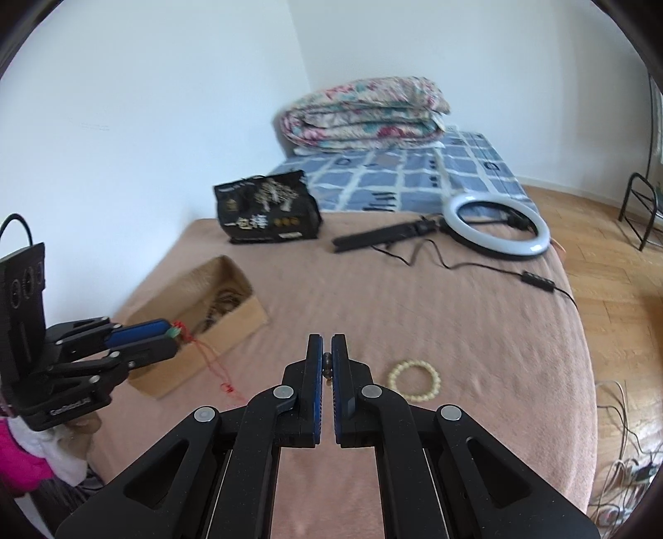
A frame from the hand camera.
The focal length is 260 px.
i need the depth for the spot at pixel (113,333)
14.4 centimetres
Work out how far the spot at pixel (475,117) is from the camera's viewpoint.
107.0 centimetres
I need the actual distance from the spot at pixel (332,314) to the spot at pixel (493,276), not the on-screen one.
27.7 centimetres
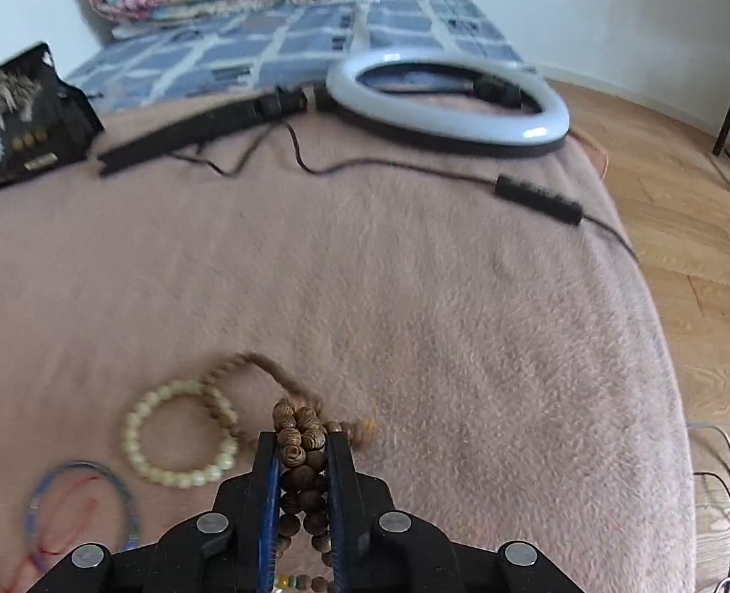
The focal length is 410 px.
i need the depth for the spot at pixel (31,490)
14.8 centimetres
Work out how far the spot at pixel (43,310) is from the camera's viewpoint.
22.6 centimetres
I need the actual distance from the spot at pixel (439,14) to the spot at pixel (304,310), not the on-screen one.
83.5 centimetres
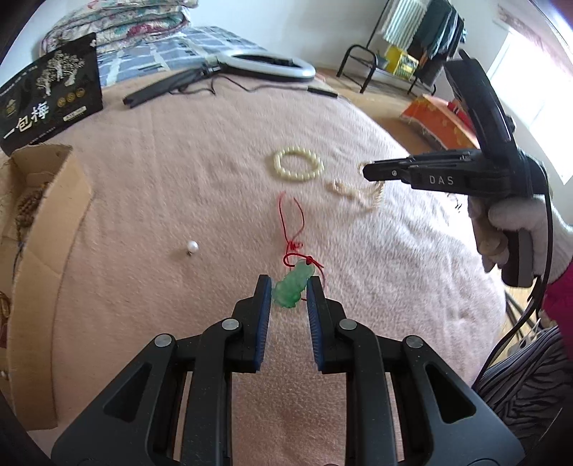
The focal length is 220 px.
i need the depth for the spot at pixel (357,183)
26.7 centimetres
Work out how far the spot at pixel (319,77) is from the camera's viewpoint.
52.2 centimetres
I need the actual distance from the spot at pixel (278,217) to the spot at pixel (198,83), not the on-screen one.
33.0 centimetres
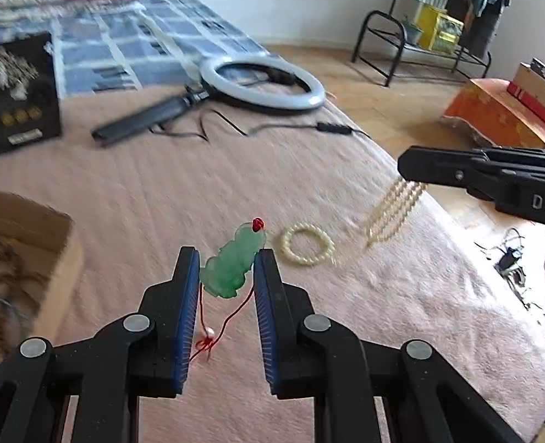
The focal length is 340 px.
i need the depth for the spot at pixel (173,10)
97.5 centimetres
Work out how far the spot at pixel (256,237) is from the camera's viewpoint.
13.0 centimetres
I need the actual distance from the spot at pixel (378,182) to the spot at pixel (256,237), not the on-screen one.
41.6 centimetres
